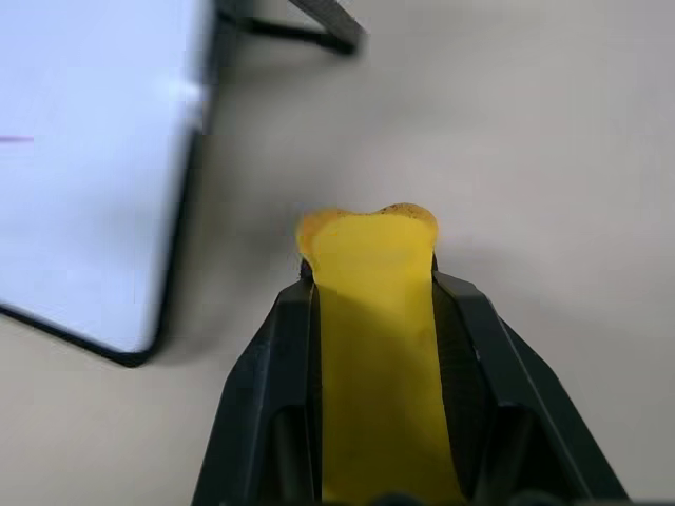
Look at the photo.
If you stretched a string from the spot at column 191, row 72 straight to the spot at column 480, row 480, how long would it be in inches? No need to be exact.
5 in or so.
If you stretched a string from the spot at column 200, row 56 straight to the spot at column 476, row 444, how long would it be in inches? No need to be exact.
4 in or so.
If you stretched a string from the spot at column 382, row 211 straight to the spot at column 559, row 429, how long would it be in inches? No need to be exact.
2 in or so.
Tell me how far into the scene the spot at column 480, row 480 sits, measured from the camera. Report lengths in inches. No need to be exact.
3 in or so.
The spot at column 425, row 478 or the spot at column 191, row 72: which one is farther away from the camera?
The spot at column 191, row 72 is the farther one.
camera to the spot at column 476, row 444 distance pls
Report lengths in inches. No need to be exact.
Estimated at 3 in.
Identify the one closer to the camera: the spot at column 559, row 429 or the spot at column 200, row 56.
It looks like the spot at column 559, row 429 is nearer.
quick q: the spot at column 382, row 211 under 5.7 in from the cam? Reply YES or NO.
YES
